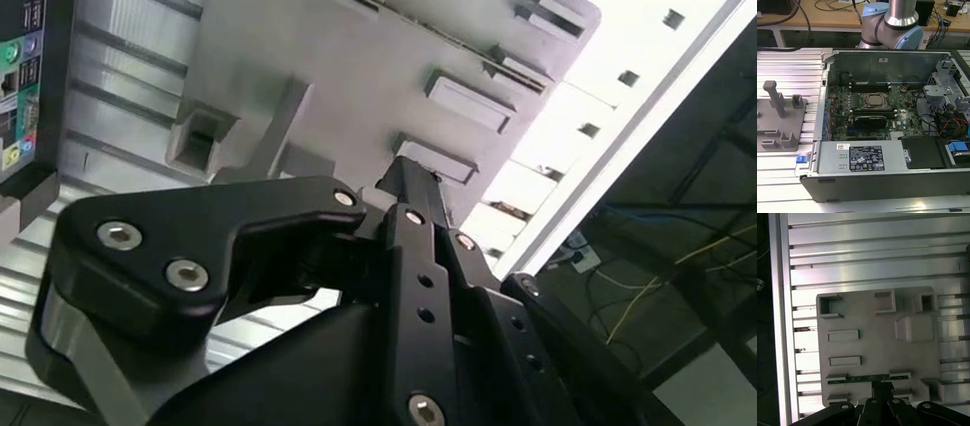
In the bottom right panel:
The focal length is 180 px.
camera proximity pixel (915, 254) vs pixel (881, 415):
Pixel (881, 415).
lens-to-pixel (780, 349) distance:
13.2 in.
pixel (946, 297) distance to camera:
12.7 in.
